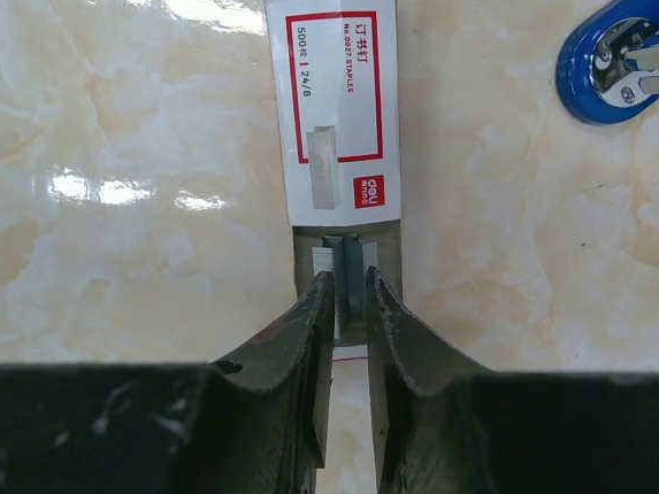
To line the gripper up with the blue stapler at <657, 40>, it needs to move 3.6 inches right.
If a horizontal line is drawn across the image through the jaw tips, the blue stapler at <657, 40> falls above it.
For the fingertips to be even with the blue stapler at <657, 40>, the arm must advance 1.9 inches.
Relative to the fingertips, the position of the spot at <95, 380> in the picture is lower.
